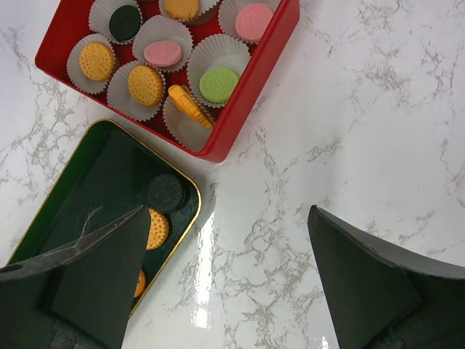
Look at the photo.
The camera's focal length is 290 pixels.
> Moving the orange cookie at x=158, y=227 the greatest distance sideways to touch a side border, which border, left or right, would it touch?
right
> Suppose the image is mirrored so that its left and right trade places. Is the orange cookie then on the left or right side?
right
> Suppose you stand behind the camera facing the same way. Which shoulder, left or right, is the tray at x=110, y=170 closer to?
left
